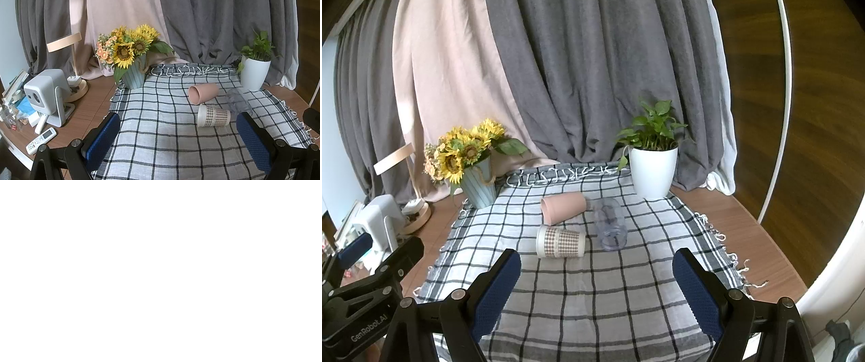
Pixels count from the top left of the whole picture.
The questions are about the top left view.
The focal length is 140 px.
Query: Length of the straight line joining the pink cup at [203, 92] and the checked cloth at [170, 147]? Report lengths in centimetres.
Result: About 22.6 centimetres, straight-line.
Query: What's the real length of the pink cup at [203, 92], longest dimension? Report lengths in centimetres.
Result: About 12.2 centimetres, I think.
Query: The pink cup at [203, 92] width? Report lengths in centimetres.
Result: Around 6.9 centimetres, I'd say.
